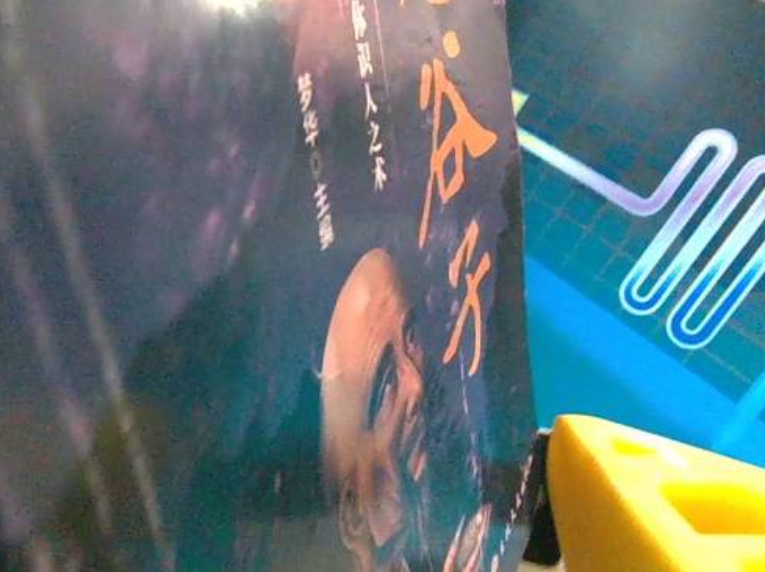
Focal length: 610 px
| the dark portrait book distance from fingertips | 0.068 m. |
